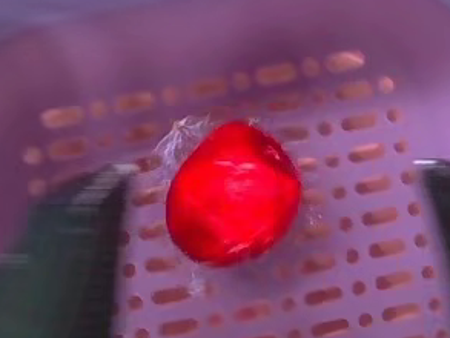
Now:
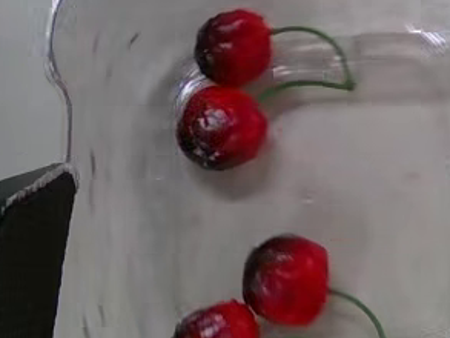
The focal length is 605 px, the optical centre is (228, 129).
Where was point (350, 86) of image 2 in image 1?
out of view
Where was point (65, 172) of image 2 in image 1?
on the gripper
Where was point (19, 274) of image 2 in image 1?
on the gripper
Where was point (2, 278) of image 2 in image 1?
on the gripper
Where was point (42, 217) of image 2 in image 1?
on the gripper
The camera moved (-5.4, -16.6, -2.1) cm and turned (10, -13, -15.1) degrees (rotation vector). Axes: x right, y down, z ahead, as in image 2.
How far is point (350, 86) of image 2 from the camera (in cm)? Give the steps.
In image 1: out of view, so can't triangulate
Depth by eye: about 23.7 cm
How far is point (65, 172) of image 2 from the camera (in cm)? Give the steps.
In image 1: it moves with the camera, so can't triangulate
Depth by eye: about 9.7 cm
